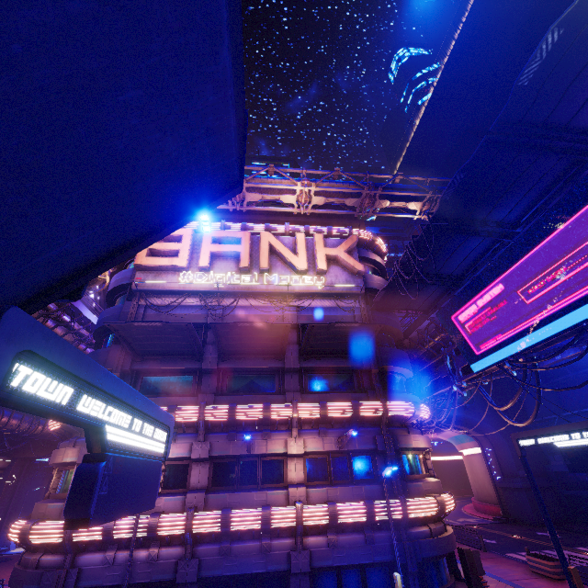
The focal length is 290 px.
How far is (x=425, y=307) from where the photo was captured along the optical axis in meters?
20.5

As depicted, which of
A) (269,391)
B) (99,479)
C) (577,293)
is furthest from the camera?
(269,391)

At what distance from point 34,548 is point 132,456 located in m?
15.8

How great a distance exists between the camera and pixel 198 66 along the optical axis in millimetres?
3572

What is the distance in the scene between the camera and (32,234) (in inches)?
132

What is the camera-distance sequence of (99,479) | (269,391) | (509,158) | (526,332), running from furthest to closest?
(269,391) > (526,332) > (509,158) > (99,479)

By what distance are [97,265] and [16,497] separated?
5139cm

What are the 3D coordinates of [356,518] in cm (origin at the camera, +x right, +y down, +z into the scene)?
(295, 1067, 1397)

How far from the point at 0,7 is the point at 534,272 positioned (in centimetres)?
1710

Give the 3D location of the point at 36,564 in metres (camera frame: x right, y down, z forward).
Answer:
(-11.21, 11.77, 12.79)

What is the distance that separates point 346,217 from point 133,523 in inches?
1043

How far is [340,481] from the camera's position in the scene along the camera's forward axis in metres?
15.8

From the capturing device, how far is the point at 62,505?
45.0 ft

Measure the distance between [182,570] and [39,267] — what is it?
15.6 m

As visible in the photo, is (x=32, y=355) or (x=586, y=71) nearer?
(x=32, y=355)

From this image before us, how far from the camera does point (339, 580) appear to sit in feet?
44.9

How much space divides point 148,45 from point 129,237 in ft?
7.78

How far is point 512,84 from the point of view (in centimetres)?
5925

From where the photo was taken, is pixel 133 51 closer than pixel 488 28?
Yes

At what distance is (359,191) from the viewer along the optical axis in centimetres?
2181

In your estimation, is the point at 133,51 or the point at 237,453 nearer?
the point at 133,51

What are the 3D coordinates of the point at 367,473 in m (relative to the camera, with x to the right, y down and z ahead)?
(4.10, 9.97, 16.31)

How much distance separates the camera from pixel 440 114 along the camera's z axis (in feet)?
222
